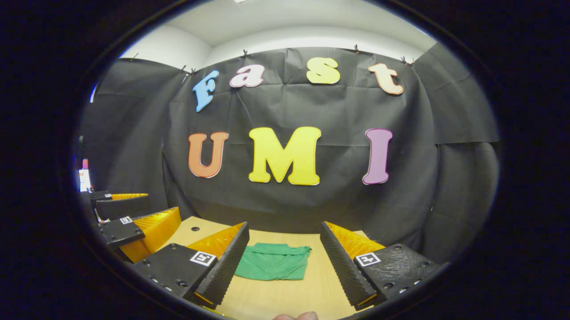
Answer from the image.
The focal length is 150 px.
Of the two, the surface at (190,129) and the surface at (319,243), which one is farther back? The surface at (190,129)
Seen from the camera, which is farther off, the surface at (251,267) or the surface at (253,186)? The surface at (253,186)
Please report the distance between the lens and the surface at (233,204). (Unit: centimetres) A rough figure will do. Approximately 71 cm
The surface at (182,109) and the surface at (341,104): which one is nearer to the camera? The surface at (341,104)
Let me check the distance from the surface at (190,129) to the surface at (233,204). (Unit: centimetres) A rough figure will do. Approximately 63 cm
